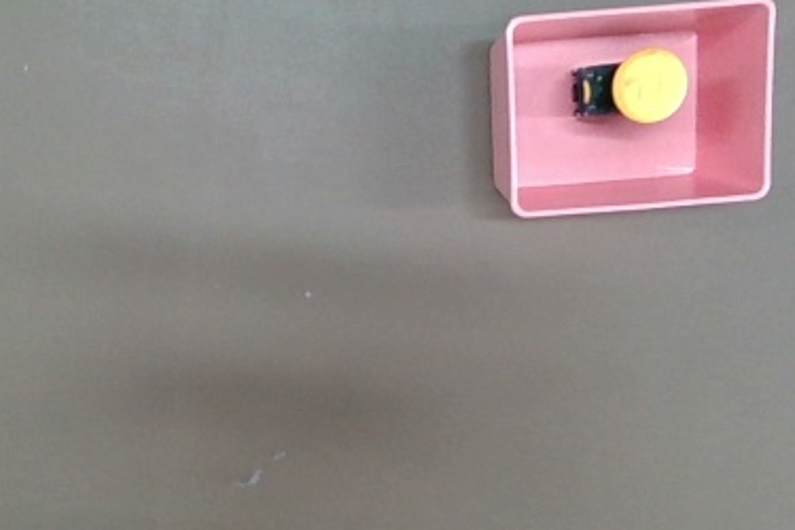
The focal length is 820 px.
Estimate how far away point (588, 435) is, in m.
0.556
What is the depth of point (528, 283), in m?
0.537
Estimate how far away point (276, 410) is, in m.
0.556
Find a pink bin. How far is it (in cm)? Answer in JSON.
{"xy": [709, 155], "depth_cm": 50.5}
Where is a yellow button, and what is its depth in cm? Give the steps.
Location: (651, 77)
Opposite edges: (613, 85), (687, 85)
Span in the image = 687 − 613 = 74 px
Physical span ≈ 3.9 cm
Distance = focal length × physical span / span in the image = 820 × 3.9 / 74 = 43.2 cm
